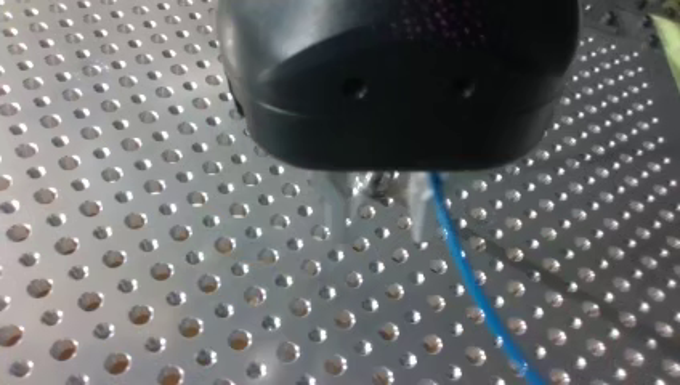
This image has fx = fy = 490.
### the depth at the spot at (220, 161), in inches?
Approximately 9.7 inches

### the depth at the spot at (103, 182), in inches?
Approximately 8.9 inches

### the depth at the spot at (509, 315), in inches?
Approximately 9.1 inches

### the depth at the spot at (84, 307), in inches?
Approximately 7.6 inches

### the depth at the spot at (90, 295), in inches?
Approximately 7.7 inches

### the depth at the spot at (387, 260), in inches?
Approximately 9.2 inches

